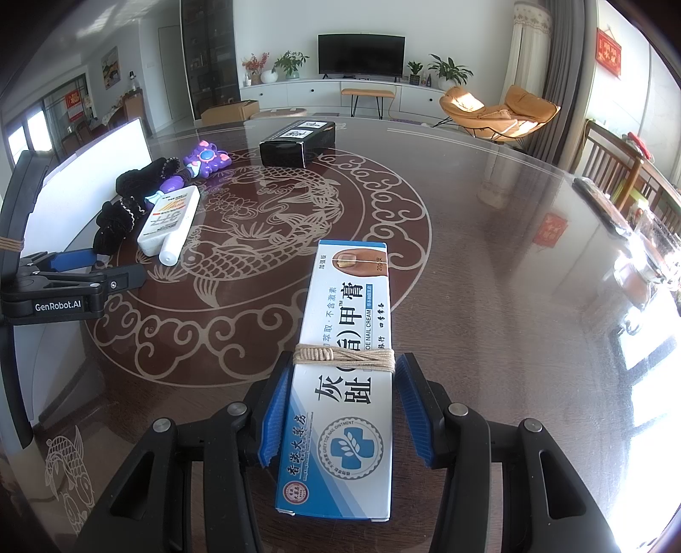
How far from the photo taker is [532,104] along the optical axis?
1.332 meters

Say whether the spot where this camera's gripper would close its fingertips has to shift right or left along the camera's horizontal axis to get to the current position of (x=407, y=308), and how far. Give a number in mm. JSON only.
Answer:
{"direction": "right", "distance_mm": 37}

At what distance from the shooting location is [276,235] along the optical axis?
20.2cm

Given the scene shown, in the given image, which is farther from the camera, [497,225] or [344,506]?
[497,225]

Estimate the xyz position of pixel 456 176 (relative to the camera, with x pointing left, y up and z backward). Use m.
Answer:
(-0.137, 0.143, -0.285)

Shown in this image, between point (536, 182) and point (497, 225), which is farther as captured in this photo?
point (536, 182)

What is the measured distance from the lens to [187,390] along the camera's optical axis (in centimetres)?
12.0

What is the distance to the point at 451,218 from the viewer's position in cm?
22.4

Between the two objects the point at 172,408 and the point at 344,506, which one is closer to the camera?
the point at 344,506

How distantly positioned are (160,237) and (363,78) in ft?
9.362

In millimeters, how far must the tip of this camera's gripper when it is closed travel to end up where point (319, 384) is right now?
31

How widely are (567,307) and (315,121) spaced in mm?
379

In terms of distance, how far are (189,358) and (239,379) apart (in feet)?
0.123

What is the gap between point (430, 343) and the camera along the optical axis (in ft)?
0.469

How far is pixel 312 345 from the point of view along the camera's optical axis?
0.366 feet

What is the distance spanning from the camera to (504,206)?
24.7 centimetres

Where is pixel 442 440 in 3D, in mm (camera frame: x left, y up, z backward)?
(-29, -45, -66)

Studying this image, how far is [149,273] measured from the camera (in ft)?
0.580

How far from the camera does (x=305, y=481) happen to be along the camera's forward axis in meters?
0.074

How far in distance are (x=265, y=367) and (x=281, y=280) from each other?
0.062 meters

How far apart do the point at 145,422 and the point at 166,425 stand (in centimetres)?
7.9

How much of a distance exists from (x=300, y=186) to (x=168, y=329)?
0.186 metres

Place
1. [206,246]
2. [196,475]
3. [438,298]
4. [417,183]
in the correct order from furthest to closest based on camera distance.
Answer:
1. [417,183]
2. [206,246]
3. [438,298]
4. [196,475]

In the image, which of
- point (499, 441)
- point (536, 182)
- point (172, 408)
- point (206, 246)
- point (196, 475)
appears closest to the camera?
point (499, 441)

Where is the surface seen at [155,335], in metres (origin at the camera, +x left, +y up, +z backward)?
(0.128, -0.030, -0.141)

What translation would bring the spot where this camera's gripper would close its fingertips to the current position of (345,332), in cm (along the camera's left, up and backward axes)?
(0.1, 1.8, 1.3)

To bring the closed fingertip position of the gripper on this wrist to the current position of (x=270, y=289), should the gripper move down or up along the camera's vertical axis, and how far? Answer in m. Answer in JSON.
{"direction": "up", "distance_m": 0.037}
